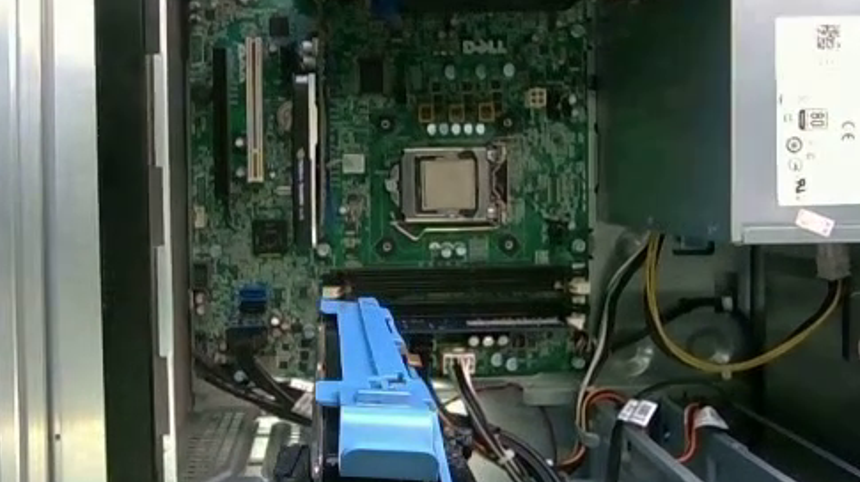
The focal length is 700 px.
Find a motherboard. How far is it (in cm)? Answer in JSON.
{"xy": [403, 165], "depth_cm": 42.5}
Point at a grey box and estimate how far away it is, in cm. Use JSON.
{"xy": [690, 144], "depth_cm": 32.2}
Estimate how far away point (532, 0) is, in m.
0.36
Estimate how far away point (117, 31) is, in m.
0.27
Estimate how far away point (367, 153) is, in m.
0.43
